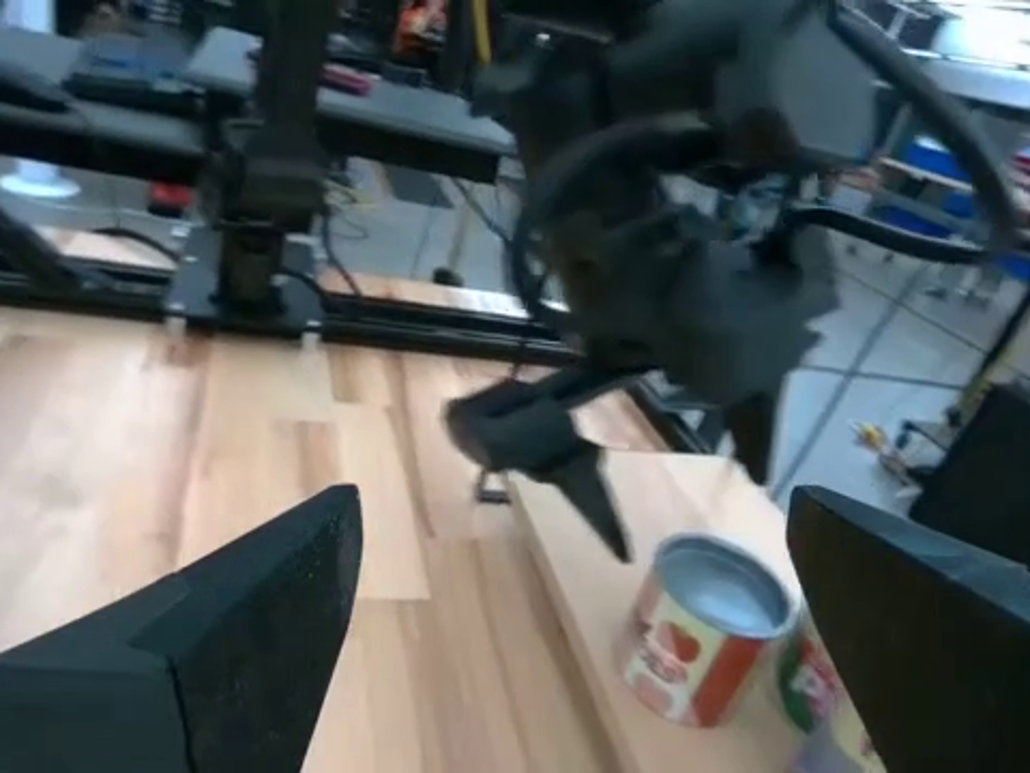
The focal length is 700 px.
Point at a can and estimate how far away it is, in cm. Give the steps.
Pixel: (713, 610)
Edges: (642, 703), (748, 554)
Apparent size = √((748 - 642)² + (703 - 554)²) = 183 px
Real size ≈ 8.2 cm
Distance = focal length · real size / apparent size = 700 · 8.2 / 183 = 31.4 cm
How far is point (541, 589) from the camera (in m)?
0.425
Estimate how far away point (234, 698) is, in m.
0.068
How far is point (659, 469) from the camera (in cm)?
49.6
